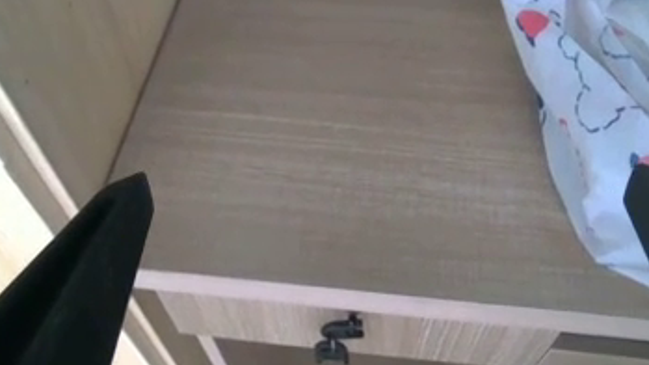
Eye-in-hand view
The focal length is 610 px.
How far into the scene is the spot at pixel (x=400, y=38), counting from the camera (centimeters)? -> 50.4 centimeters.
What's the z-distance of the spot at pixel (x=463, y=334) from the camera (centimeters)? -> 44.5 centimeters.
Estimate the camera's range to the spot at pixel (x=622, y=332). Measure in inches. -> 14.6 inches.
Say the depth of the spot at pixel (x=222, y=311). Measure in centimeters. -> 45.9 centimeters.
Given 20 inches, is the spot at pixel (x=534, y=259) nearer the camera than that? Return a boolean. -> True
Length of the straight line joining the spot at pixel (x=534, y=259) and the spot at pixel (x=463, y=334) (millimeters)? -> 94 millimeters.
